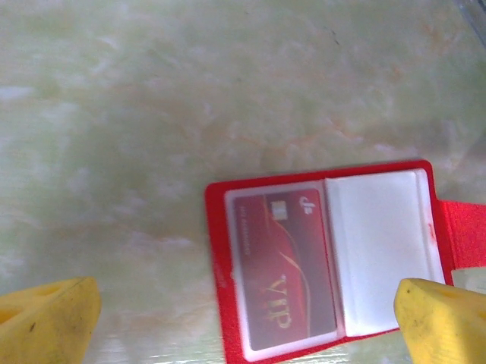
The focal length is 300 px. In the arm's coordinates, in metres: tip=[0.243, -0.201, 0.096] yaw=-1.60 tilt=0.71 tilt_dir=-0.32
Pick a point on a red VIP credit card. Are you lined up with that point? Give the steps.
Red VIP credit card: pixel (282, 280)
Where the gripper would land if lowered vertically: (213, 255)
Gap right in the image ≈ 0.040 m
Gap up in the image ≈ -0.014 m
Image right, in the arm's axes = (cos(yaw), sin(yaw)) = (cos(-1.60), sin(-1.60)) = (-0.029, -1.000)
Image up, in the arm's axes = (-sin(yaw), cos(yaw)) = (1.000, -0.029)
Move = gap right · image right + gap up · image up = 0.040 · (-0.029, -1.000) + (-0.014) · (1.000, -0.029) = (-0.015, -0.040) m
Target = tip + move = (0.243, -0.201) + (-0.015, -0.040) = (0.228, -0.241) m
Distance to move = √((-0.015)² + (-0.040)²) = 0.043 m
Lined up (within 0.02 m)? 0.043 ≥ 0.02, so no
